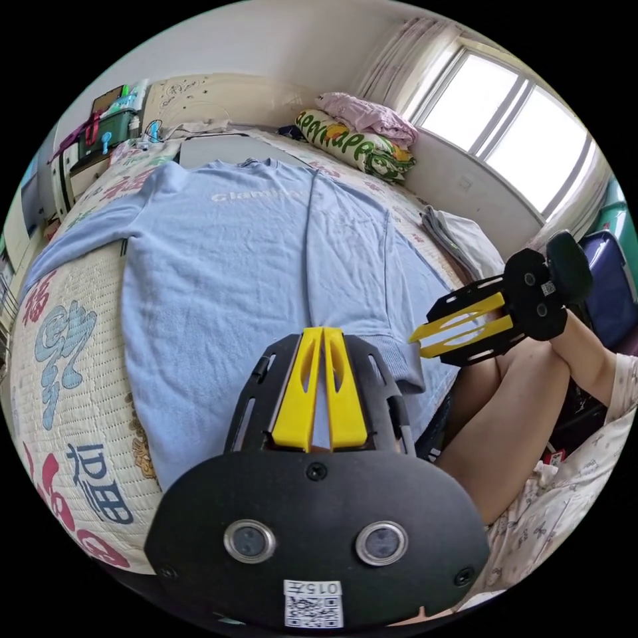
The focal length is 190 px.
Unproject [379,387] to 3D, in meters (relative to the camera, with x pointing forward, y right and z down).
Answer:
(0.079, 0.025, 0.028)

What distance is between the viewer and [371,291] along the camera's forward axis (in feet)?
0.913

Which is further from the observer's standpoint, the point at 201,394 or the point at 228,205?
the point at 228,205

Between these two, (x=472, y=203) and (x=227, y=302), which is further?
(x=472, y=203)

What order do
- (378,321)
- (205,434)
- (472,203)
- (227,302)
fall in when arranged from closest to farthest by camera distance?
1. (205,434)
2. (227,302)
3. (378,321)
4. (472,203)

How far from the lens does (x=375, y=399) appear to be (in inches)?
2.91

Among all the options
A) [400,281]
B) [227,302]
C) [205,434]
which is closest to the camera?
[205,434]

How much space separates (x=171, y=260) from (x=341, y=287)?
237 millimetres

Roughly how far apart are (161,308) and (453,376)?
1.448 feet

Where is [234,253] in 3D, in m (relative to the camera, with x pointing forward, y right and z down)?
(0.229, -0.122, -0.098)

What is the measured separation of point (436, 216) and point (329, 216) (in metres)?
0.540

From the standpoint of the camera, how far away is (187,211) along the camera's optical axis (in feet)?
0.797

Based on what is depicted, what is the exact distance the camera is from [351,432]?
0.062 meters

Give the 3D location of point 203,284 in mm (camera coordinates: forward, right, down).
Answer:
(191, -140, -48)

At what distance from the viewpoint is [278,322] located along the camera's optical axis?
0.201m

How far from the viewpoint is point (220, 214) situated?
0.263 m

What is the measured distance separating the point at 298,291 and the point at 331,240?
0.142 metres

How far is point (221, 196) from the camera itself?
0.964ft

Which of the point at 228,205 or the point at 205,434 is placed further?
the point at 228,205

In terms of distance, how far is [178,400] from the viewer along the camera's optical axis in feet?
0.423

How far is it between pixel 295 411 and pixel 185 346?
0.150 m

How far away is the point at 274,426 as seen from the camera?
0.210 ft

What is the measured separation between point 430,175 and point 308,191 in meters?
1.421
